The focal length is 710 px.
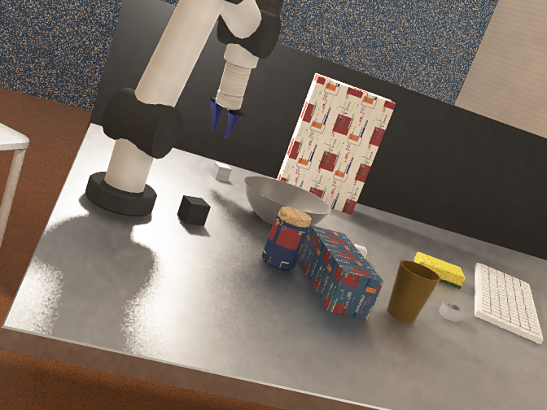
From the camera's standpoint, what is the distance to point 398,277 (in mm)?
1169

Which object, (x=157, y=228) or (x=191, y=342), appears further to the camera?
(x=157, y=228)

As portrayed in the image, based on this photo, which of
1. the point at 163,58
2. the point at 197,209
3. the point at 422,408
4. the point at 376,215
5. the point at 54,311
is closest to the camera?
the point at 54,311

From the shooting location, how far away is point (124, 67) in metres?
1.848

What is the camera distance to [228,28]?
1.407m

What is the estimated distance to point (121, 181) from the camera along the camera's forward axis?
47.13 inches

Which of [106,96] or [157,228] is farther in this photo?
[106,96]

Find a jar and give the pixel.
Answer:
(286, 238)

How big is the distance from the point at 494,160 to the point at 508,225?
223mm

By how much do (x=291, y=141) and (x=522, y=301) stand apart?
639 millimetres

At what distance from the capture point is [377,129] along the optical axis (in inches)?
65.42

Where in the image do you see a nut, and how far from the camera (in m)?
(452,311), 1.251 m

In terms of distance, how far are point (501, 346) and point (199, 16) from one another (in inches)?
30.21

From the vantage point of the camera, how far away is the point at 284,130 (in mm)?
1965

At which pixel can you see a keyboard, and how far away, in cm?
(505,303), 141.3 cm

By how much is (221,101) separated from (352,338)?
2.118 ft

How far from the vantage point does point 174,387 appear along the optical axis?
1.943 meters

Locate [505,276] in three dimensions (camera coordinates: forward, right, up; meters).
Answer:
(1.610, 0.533, -0.164)

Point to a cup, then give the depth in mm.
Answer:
[411,290], 1152 mm

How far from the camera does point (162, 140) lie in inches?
46.59

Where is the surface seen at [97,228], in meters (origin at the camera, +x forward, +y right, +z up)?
(1.103, -0.273, -0.036)
